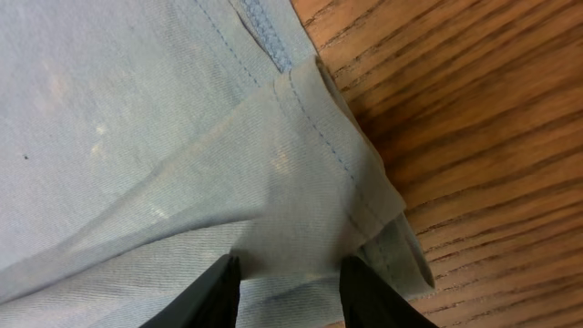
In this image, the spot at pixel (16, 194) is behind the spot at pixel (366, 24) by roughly 4.5 cm.
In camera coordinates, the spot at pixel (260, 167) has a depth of 10.4 cm.
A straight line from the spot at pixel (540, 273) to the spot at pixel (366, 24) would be 10.1 cm long.
